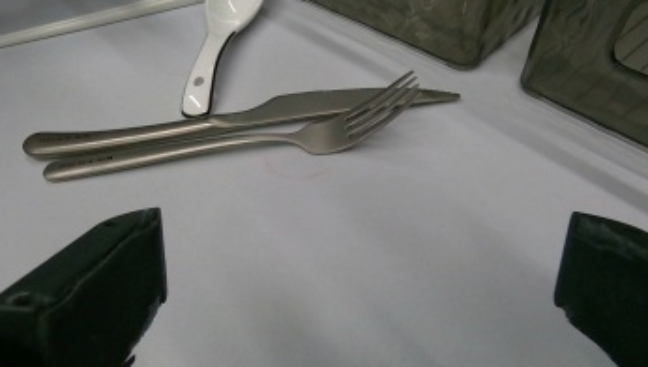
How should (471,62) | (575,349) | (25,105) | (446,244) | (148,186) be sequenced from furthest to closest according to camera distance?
(25,105), (471,62), (148,186), (446,244), (575,349)

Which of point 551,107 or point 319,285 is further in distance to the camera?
point 551,107

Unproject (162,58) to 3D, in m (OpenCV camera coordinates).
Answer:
(-0.104, -0.080, 0.261)

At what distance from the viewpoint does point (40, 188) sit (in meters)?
0.20

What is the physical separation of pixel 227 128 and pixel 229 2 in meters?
0.11

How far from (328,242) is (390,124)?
0.239ft

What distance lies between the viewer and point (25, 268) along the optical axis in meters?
0.17

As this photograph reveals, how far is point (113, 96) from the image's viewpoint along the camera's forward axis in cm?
24.3

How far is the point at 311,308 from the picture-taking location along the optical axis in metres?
0.15

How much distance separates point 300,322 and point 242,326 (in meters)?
0.02

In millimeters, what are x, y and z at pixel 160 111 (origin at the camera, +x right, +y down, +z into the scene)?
(-92, -41, 228)

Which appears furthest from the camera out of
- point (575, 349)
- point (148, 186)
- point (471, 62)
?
point (471, 62)

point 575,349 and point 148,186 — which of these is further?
point 148,186

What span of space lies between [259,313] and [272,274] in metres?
0.02

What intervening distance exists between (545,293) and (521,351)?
2.4 centimetres

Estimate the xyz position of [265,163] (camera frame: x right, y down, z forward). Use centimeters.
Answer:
(-2.8, -0.9, 19.5)

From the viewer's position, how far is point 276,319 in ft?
0.48

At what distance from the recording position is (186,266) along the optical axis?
165 mm

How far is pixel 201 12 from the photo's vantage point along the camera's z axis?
295mm

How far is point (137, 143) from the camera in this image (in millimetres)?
208

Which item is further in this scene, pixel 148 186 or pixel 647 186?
pixel 148 186

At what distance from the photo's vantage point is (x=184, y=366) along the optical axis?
14.0cm

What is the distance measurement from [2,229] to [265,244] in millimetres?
127
